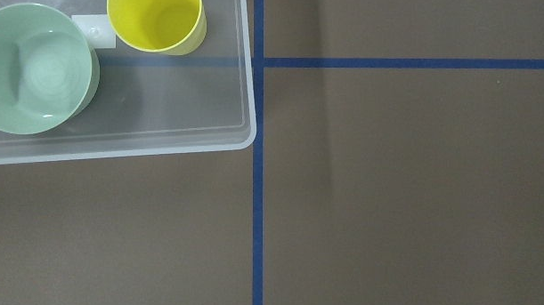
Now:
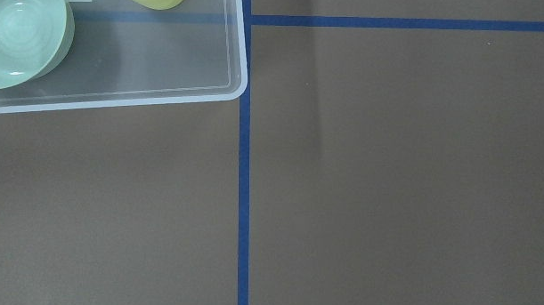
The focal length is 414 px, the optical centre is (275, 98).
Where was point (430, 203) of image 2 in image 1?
[439, 238]
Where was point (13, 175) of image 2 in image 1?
[45, 210]
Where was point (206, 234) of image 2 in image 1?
[221, 266]
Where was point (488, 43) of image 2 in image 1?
[495, 81]
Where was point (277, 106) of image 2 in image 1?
[288, 144]
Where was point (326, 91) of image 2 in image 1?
[335, 129]
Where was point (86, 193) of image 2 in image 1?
[111, 227]
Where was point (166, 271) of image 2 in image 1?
[185, 301]
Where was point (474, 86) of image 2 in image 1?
[481, 124]
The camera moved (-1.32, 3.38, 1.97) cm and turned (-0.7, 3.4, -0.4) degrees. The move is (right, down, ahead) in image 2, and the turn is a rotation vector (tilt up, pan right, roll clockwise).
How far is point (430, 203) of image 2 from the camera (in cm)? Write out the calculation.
Same point in image 1: (439, 238)
Lens distortion: small
With the camera's turn undone = (439, 238) rotated by (0.7, -3.4, 0.4) degrees = (410, 231)
Disparity in y = 231 - 203 = 28 px
Pixels from centre = 231 - 98 = 133 px
Depth = (focal length * move down - pixels from centre * move ahead) / disparity = (414 * 3.38 - 133 * 1.97) / 28 = (1399.32 - 262.01) / 28 = 1137.31 / 28 = 40.6 cm
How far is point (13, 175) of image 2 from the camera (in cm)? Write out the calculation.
Same point in image 1: (45, 210)
Lens distortion: small
With the camera's turn undone = (45, 210) rotated by (0.7, -3.4, 0.4) degrees = (12, 207)
Disparity in y = 207 - 175 = 32 px
Pixels from centre = 207 - 98 = 109 px
Depth = (focal length * move down - pixels from centre * move ahead) / disparity = (414 * 3.38 - 109 * 1.97) / 32 = (1399.32 - 214.73) / 32 = 1184.59 / 32 = 37.0 cm
